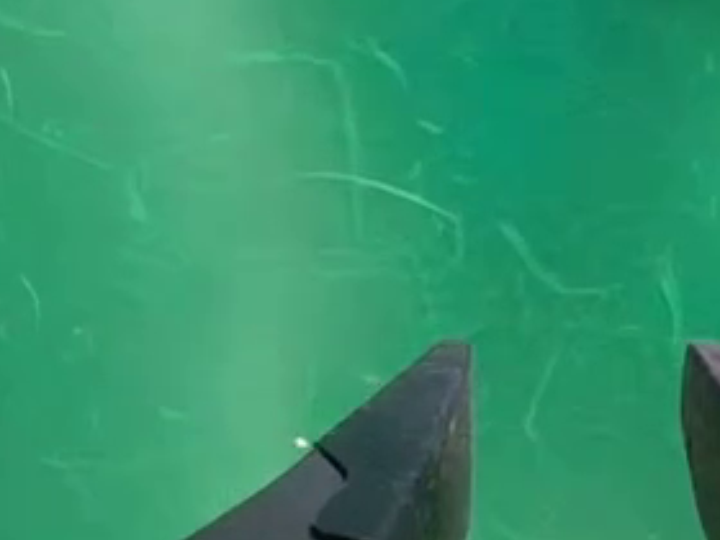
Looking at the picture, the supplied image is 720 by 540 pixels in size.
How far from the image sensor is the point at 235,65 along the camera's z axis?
1.094ft

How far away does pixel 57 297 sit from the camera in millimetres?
323

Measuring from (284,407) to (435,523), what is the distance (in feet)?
0.77

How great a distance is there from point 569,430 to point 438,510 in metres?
0.23

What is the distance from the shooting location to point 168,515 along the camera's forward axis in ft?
1.01

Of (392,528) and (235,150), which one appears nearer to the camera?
(392,528)

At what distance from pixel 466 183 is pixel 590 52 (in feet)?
0.24

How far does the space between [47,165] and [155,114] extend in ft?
0.14

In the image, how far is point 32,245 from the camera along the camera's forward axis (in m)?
0.33

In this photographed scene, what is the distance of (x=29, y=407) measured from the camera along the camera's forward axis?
12.48 inches

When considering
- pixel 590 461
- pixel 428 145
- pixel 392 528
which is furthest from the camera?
pixel 428 145

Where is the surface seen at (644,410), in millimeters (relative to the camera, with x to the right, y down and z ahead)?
(106, 53, 301)

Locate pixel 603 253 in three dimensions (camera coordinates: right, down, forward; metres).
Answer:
(0.093, -0.006, 0.311)

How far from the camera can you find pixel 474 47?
0.33 meters

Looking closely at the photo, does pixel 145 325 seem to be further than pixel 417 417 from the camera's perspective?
Yes

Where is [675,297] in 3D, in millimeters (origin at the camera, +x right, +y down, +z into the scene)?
(121, 11, 307)

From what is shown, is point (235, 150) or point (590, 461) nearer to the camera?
point (590, 461)

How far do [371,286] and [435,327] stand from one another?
0.093 feet

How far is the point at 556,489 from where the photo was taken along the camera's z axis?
0.30m

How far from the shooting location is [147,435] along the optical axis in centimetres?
31.3

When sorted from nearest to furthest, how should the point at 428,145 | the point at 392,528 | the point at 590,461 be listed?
the point at 392,528 < the point at 590,461 < the point at 428,145

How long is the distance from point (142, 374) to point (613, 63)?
8.39 inches

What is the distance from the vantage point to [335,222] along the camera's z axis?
0.32 metres
